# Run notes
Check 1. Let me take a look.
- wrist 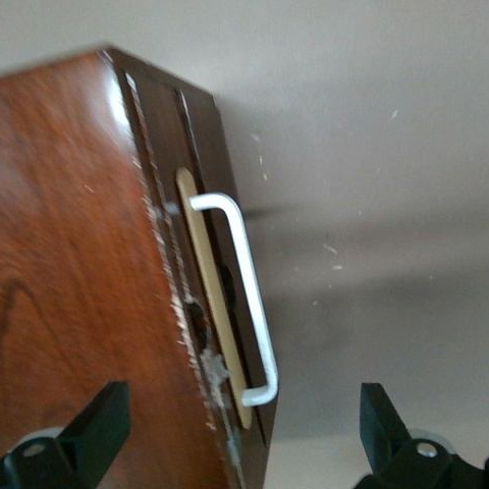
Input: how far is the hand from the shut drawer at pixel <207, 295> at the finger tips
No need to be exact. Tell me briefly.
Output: 121 mm.
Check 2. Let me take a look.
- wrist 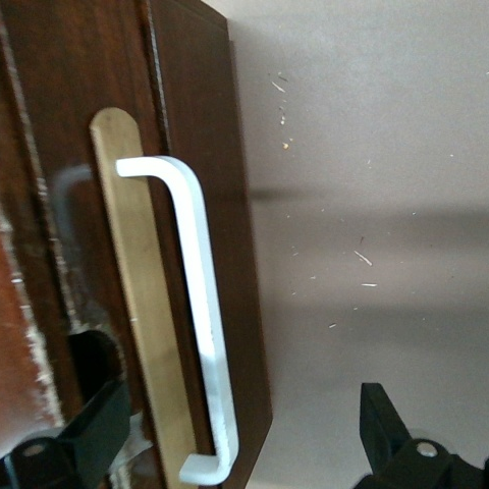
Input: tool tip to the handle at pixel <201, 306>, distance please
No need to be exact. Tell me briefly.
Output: Approximately 43 mm.
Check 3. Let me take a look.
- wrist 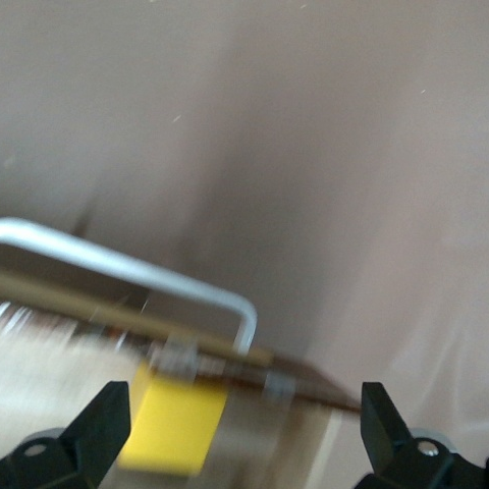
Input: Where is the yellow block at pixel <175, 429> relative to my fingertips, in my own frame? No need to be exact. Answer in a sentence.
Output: Go 49 mm left, 60 mm down and 80 mm forward.
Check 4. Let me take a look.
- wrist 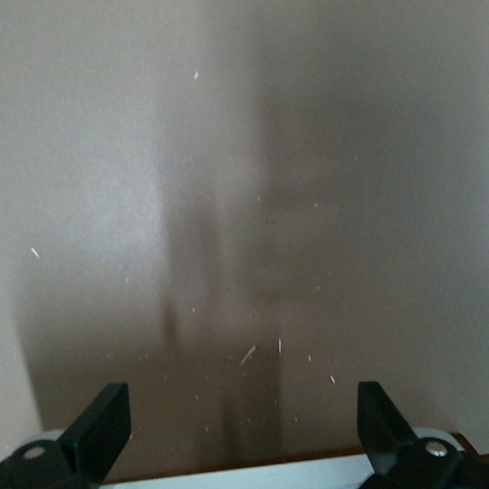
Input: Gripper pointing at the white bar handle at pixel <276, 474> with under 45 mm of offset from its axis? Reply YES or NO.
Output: NO.
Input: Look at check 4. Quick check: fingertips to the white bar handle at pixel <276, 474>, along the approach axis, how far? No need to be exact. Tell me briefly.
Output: Roughly 106 mm ahead of the tips.
